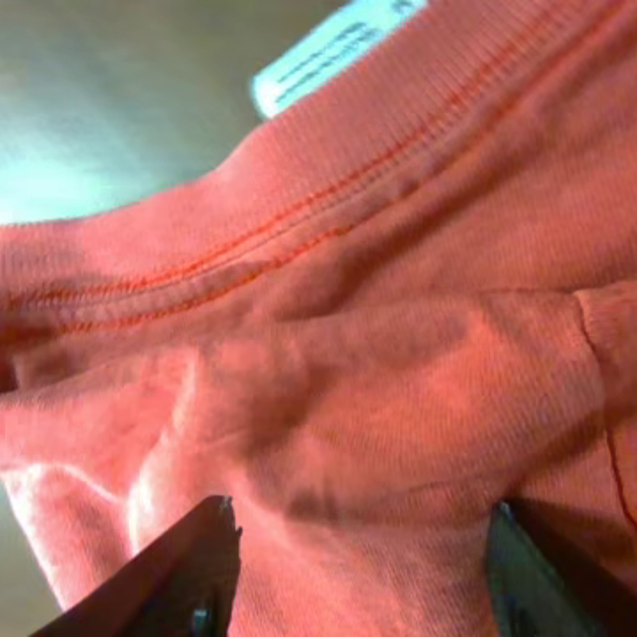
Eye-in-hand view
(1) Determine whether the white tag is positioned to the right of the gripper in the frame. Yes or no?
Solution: No.
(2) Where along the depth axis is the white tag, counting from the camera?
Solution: The camera is 10.5 centimetres from the white tag.
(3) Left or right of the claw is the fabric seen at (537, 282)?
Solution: Looks like right.
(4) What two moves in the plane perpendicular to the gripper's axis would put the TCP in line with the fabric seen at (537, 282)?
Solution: It's 2.9 centimetres to the right and 3.7 centimetres up.
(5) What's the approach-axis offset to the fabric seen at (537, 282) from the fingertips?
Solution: Looks like 1.7 centimetres.
